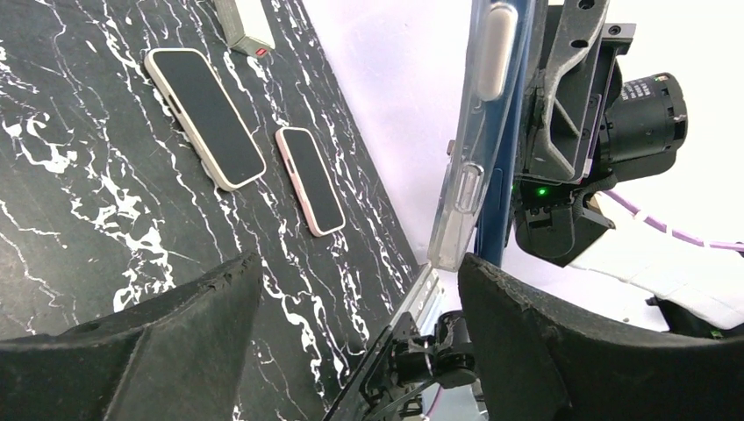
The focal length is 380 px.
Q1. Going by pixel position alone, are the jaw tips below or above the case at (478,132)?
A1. below

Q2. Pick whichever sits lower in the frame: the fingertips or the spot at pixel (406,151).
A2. the fingertips

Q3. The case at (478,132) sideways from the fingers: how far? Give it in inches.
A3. 1.2 inches to the right

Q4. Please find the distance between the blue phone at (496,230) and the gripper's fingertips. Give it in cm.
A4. 5.3 centimetres

